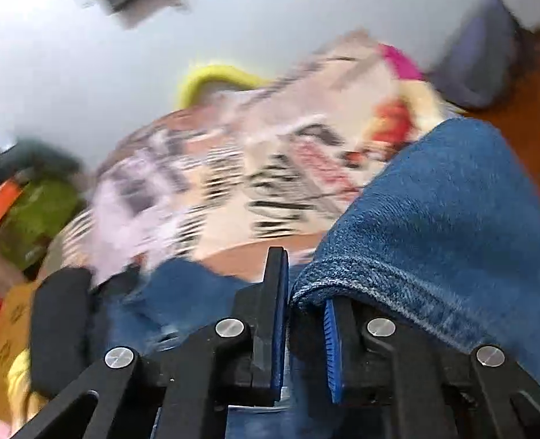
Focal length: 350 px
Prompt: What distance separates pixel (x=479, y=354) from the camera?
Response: around 63 mm

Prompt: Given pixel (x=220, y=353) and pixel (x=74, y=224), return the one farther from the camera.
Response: pixel (x=74, y=224)

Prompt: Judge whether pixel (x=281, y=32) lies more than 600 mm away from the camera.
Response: yes

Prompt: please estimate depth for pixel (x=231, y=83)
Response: around 1416 mm

